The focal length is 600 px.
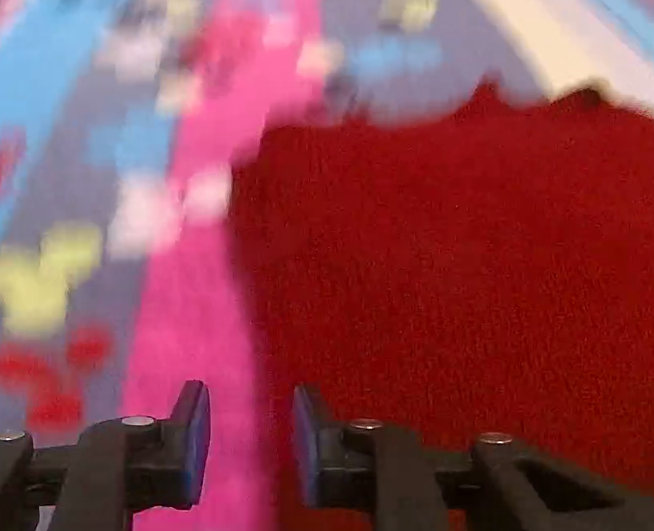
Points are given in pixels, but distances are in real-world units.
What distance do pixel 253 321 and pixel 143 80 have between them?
0.268 meters

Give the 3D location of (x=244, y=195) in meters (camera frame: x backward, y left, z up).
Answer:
(-0.358, 0.050, 0.043)

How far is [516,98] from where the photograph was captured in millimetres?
497

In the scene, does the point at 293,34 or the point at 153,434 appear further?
the point at 293,34

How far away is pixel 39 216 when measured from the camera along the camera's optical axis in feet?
1.096

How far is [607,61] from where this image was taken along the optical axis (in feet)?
1.939

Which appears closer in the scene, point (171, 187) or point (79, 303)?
point (79, 303)

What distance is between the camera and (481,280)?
31.6 cm

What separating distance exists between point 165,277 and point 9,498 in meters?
0.244

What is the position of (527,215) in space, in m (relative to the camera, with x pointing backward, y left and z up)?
(-0.351, -0.124, 0.030)

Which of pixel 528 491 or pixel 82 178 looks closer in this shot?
pixel 528 491

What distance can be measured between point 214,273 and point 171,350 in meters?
0.055

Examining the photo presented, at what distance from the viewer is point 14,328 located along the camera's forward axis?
275mm

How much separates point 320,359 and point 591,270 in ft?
0.559

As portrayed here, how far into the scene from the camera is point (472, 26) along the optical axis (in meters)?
0.603

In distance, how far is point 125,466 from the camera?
8.4 centimetres

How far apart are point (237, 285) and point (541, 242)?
7.03 inches

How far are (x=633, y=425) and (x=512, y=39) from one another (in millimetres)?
464

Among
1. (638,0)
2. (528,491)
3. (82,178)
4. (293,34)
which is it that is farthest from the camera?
(638,0)

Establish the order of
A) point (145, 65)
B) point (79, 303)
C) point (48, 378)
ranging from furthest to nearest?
point (145, 65) → point (79, 303) → point (48, 378)

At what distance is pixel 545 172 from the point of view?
379 mm

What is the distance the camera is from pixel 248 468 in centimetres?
24.3

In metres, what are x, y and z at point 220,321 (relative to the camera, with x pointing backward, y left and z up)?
(-0.296, 0.054, -0.029)
